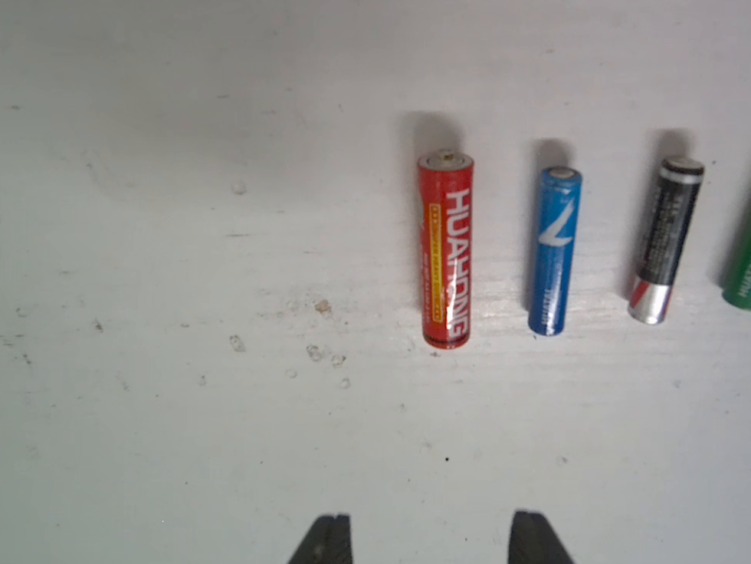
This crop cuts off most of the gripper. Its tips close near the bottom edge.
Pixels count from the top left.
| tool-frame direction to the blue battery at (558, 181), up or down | up |
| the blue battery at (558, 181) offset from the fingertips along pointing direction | 55 millimeters |
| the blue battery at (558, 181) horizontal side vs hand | right |
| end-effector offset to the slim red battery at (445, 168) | 2 millimeters right; 50 millimeters up; 51 millimeters forward |
